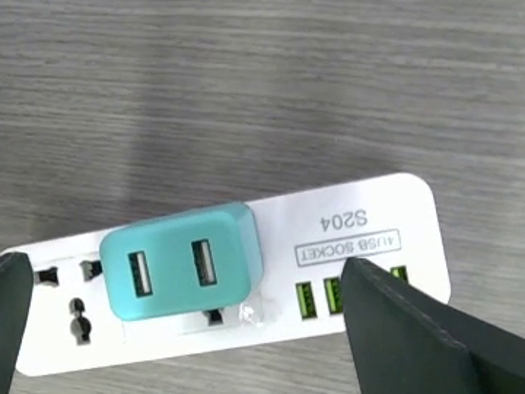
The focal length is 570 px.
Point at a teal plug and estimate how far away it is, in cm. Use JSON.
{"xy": [180, 263], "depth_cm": 16.0}
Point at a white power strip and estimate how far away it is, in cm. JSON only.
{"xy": [352, 238], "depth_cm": 18.8}
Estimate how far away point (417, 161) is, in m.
0.212
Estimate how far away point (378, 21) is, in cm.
21.3
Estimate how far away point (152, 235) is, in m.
0.162
